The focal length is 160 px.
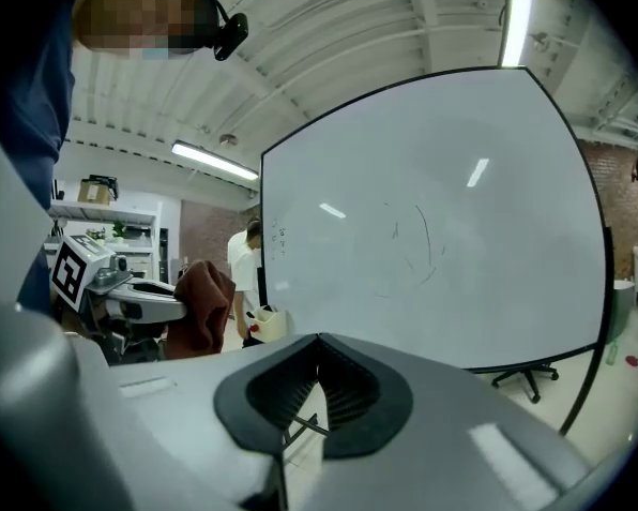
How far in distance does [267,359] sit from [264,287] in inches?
23.04

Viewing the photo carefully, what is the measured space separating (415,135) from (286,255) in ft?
1.842

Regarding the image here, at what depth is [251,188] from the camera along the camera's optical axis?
8.867 feet

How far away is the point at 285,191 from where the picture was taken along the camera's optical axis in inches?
22.26

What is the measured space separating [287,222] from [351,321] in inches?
15.36

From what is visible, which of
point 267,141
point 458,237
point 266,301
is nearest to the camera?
point 458,237

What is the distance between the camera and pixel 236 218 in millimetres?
2889

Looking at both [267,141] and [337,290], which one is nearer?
[337,290]

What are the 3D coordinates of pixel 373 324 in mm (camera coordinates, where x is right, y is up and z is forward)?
(152, -193, 423)

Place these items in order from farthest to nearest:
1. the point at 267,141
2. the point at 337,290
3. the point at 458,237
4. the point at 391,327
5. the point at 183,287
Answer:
the point at 267,141 → the point at 337,290 → the point at 391,327 → the point at 458,237 → the point at 183,287

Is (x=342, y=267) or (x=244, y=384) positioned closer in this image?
(x=244, y=384)

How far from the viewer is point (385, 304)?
407 millimetres

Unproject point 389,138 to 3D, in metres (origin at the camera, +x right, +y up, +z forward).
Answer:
(0.209, 0.349, 0.400)

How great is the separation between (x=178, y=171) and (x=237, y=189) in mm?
1109

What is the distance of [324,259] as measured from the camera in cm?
49.6

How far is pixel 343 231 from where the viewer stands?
1.533ft

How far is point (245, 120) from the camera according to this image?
55.34 inches

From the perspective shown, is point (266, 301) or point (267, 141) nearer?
point (266, 301)

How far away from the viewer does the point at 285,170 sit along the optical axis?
0.568 metres

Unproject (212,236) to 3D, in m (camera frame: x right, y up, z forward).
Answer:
(-2.385, 0.434, 3.242)

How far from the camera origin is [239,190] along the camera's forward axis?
2829 mm

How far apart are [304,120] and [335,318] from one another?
1.968m

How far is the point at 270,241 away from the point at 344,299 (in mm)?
343
